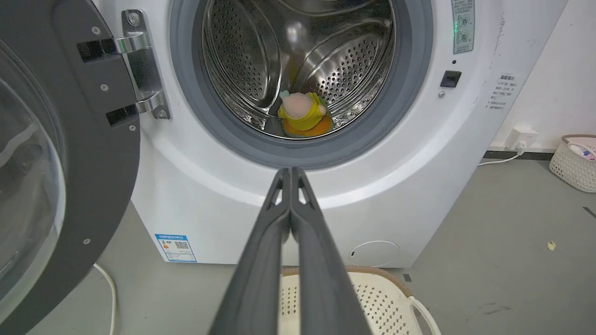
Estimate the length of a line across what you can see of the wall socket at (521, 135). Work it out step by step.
True size ≈ 10.4 cm
Opposite edges: (514, 150), (527, 127)
Apparent size = √((527 − 514)² + (150 − 127)²) = 26 px
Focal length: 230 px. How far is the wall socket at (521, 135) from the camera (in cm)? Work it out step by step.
Depth = focal length × true size ÷ apparent size = 230 × 10.4 ÷ 26 = 92.0 cm
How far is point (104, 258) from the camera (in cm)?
57.2
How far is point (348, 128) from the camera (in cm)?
40.9
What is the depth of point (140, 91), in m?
0.313
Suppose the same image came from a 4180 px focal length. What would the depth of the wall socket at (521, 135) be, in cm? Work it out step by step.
Depth = focal length × true size ÷ apparent size = 4180 × 10.4 ÷ 26 = 1672.0 cm
